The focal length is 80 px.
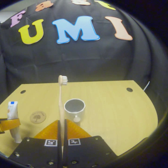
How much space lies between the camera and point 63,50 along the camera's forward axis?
0.57 m

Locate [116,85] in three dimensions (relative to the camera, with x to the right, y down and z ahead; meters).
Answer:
(0.264, 0.014, 0.571)

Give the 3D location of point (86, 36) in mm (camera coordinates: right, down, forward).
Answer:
(52, -427, 503)

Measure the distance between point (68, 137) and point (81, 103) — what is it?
0.21m

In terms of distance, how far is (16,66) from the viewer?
0.62 m

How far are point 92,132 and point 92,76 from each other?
1.673 feet

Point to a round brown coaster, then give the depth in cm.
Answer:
(37, 117), 28.5 cm

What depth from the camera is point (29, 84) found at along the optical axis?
2.004ft

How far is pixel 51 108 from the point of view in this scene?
359mm

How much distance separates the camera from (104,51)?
0.55 metres

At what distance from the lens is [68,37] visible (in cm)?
51.1

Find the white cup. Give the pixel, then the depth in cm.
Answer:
(74, 108), 31.5 cm

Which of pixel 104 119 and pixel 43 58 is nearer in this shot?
pixel 104 119

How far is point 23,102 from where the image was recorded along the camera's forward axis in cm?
37.0

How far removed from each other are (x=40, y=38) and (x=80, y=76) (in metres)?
0.56

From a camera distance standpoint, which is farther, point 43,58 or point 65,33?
point 43,58

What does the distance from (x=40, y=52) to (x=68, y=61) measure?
0.957ft

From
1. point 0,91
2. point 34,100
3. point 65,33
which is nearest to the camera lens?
point 34,100

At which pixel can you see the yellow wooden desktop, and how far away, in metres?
[121,109], 0.349 metres

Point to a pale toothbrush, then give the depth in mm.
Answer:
(62,112), 133 mm

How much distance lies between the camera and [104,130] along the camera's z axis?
0.823ft
